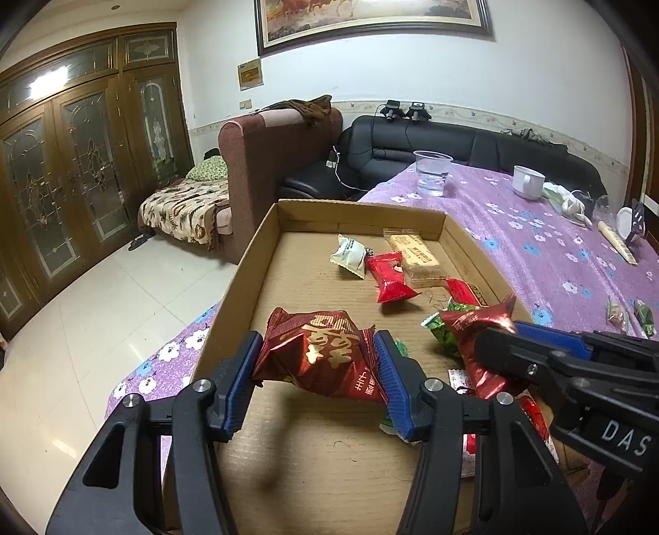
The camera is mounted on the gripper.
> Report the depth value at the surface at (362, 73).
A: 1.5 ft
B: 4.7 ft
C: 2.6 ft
B
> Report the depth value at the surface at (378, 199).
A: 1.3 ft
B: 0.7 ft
A
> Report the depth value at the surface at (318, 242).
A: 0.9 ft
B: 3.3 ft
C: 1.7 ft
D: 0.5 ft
A
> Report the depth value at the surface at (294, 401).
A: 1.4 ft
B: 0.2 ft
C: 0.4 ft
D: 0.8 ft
C
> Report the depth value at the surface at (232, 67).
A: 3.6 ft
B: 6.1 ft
B
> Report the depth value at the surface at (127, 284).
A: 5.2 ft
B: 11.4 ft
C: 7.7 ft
A
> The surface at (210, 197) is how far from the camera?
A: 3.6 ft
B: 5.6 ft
B
